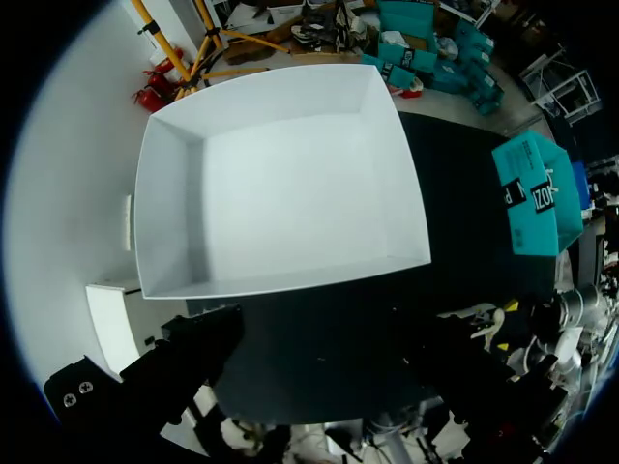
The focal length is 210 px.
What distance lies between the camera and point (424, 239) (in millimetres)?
211

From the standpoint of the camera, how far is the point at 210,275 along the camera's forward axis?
0.34 meters

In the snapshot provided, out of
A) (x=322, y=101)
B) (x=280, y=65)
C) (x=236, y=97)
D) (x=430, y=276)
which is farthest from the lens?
(x=280, y=65)

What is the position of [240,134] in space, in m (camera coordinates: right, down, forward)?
(-0.149, -0.204, 0.351)

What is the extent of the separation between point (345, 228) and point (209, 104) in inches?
12.56

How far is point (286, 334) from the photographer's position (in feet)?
1.11

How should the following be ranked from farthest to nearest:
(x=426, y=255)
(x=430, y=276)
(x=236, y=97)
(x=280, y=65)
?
(x=280, y=65) → (x=430, y=276) → (x=236, y=97) → (x=426, y=255)

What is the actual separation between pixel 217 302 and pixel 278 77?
39.7 cm

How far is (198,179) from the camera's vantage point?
0.35m

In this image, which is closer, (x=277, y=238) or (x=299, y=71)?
(x=299, y=71)

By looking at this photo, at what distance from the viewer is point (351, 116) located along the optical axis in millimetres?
355

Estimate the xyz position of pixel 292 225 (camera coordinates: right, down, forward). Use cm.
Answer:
(-3.8, -2.0, 34.5)

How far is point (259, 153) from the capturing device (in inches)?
13.76

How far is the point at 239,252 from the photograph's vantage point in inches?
13.51

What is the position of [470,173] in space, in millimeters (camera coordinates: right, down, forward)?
(360, -148, 356)

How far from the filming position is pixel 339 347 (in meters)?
0.34

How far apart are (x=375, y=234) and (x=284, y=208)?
6.45 inches

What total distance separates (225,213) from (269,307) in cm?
18.7

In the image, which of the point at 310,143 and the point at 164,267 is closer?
the point at 164,267

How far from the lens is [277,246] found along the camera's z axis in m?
0.34

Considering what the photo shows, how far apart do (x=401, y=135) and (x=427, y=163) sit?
0.19 meters

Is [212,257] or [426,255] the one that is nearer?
[426,255]

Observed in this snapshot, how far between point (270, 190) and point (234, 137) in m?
0.14
